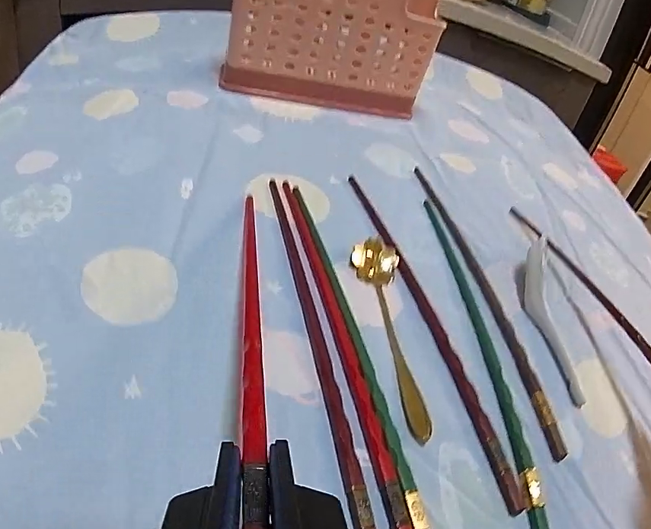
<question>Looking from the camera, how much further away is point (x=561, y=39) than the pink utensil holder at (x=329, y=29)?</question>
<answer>My estimate is 639 mm.</answer>
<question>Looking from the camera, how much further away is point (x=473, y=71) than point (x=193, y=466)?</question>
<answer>My estimate is 430 mm.</answer>
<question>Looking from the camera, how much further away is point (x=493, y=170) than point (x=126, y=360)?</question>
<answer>My estimate is 226 mm.</answer>
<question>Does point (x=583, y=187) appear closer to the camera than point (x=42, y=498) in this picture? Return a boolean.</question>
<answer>false</answer>
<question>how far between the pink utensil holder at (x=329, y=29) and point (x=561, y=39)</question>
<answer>Around 968 mm, point to point.</answer>
